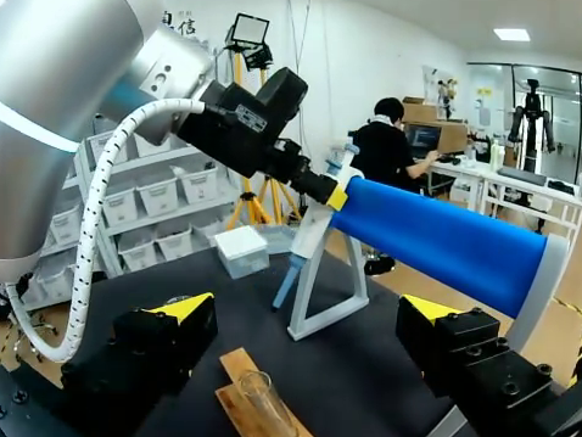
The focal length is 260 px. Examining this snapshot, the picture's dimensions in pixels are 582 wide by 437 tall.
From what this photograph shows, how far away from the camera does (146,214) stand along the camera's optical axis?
5.477 ft

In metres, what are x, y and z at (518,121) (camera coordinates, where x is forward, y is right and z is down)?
(1.756, 2.376, -1.008)

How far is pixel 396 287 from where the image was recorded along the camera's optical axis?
1544 mm

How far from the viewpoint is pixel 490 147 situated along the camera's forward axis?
2862 mm

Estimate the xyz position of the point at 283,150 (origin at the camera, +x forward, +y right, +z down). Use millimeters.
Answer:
(219, -7, -59)

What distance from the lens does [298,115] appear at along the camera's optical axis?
8.307 feet

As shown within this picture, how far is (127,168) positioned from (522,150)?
3658 millimetres

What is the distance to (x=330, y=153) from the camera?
2857 millimetres

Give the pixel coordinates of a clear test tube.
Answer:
(261,397)

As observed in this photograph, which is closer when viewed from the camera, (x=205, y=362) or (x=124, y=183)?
(x=205, y=362)

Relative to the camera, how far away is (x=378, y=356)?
1.132 ft

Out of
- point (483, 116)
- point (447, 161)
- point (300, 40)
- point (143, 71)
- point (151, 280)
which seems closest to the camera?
point (143, 71)

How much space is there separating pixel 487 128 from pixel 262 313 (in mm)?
5179

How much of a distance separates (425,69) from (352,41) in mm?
1655

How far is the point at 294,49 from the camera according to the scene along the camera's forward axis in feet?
7.40

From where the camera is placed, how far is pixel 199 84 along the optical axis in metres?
0.17

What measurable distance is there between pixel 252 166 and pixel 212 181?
1673mm

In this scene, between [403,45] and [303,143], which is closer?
[303,143]
